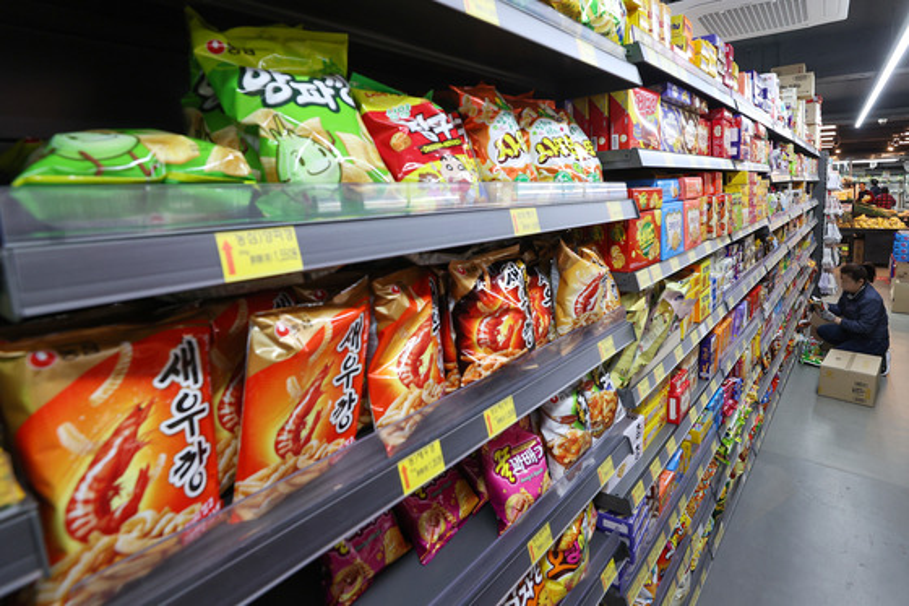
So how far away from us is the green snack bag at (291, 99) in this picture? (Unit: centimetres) 58.0 centimetres.
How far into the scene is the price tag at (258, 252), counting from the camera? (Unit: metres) 0.465 metres.
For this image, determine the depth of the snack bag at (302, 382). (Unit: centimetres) 56.0 centimetres.
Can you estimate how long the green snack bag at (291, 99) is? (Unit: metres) 0.274 metres.
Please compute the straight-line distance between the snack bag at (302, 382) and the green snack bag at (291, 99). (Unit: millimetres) 287 millimetres.
